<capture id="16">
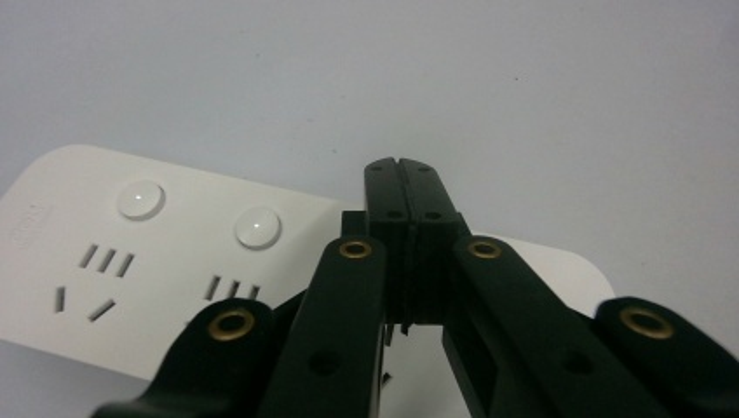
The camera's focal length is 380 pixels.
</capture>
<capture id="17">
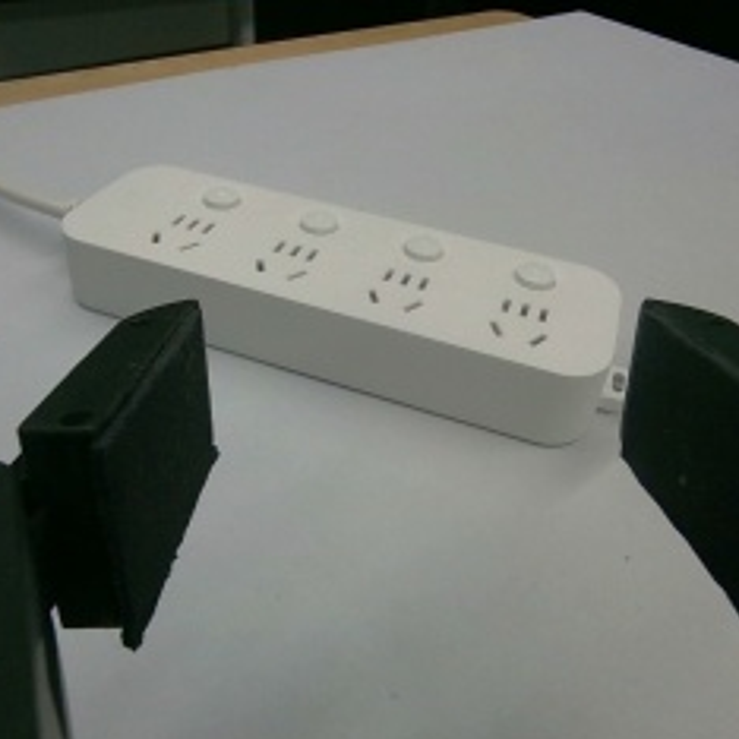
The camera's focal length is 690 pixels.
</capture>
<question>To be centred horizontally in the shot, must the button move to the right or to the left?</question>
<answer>left</answer>
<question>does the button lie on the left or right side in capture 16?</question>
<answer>left</answer>
